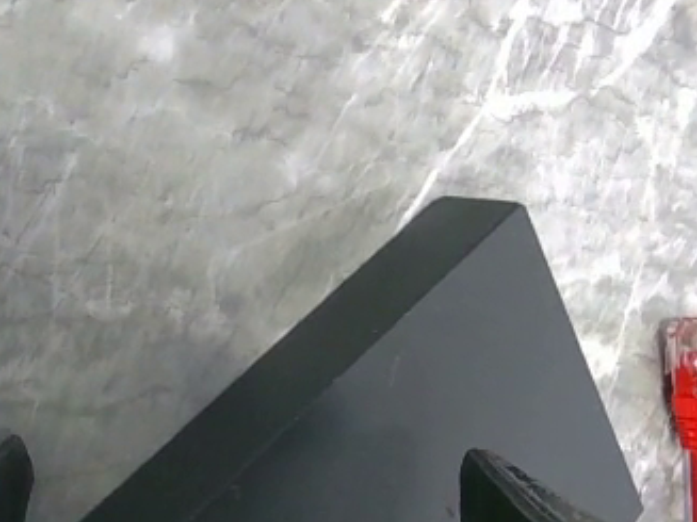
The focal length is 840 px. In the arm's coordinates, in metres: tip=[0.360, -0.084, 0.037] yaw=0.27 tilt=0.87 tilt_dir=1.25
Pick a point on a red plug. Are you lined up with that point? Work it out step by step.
Red plug: at (693, 414)
Going straight down, the gripper lands at: (238, 464)
Error right in the picture: about 0.168 m
Error up in the picture: about -0.015 m (measured in the arm's xy plane; from this camera angle, the point appears above the landing spot)
Picture right, in the arm's axes = (cos(yaw), sin(yaw)) = (cos(0.27), sin(0.27)) = (0.964, 0.267)
Picture up, in the arm's axes = (-sin(yaw), cos(yaw)) = (-0.267, 0.964)
Move = error right * picture right + error up * picture up = 0.168 * (0.964, 0.267) + (-0.015) * (-0.267, 0.964) = (0.166, 0.030) m
Goal = tip + move = (0.360, -0.084) + (0.166, 0.030) = (0.526, -0.054) m
Distance to move = sqrt(0.166^2 + 0.030^2) = 0.169 m
Lined up (within 0.02 m)? 0.169 >= 0.02, so no
